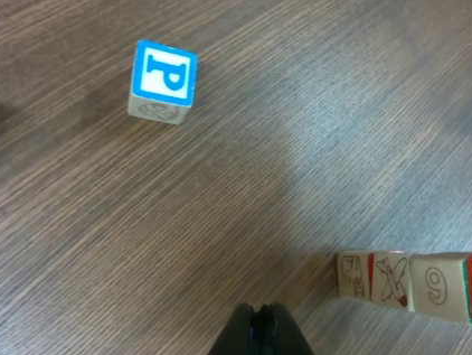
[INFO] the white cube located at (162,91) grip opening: 3cm
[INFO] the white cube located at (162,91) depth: 18cm
